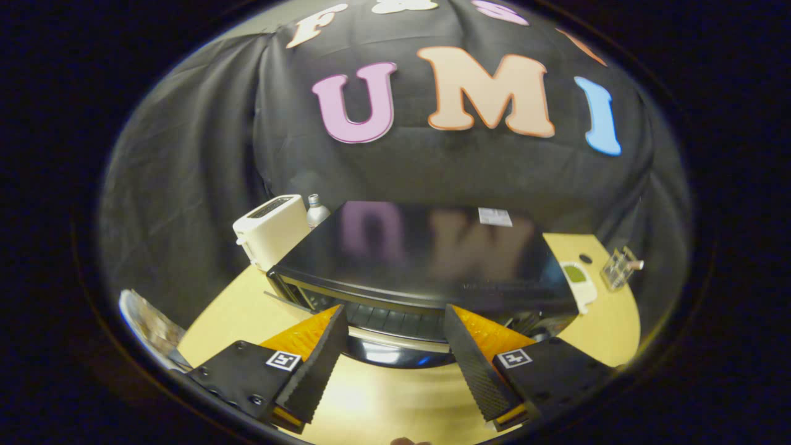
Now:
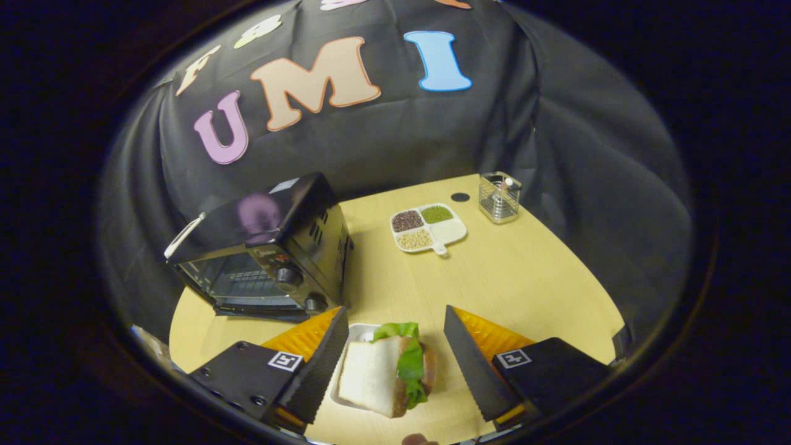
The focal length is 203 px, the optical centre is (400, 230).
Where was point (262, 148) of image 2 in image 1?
[406, 141]
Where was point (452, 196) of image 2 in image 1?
[580, 257]
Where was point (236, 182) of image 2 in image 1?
[351, 167]
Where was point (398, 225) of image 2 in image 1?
hidden
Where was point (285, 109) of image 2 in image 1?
[457, 108]
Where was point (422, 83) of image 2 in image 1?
[588, 136]
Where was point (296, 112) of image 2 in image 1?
[469, 118]
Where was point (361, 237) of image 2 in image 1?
hidden
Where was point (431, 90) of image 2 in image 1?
[592, 146]
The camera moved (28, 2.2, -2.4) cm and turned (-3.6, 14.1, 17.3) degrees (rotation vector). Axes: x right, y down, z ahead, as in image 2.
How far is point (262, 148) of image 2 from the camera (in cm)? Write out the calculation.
Same point in image 1: (406, 141)
Lens distortion: too large to triangulate
Depth by eye ~ 54.1 cm
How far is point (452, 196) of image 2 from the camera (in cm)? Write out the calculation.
Same point in image 1: (580, 257)
Lens distortion: too large to triangulate
Depth by eye ~ 57.7 cm
